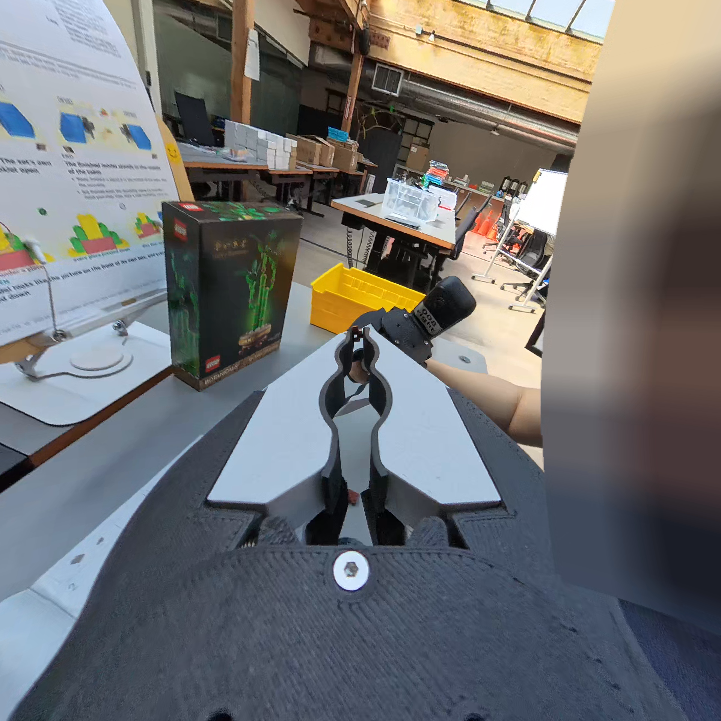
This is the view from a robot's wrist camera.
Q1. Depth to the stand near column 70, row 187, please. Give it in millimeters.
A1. Around 321 mm

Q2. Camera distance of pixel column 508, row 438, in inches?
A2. Around 3.1 in

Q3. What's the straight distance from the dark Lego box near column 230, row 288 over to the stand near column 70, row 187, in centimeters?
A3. Around 18.2 cm

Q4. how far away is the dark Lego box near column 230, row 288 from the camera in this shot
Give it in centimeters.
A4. Around 42.0 cm

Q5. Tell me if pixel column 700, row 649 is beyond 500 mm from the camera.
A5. Nope

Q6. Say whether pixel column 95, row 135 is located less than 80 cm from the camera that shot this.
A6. Yep

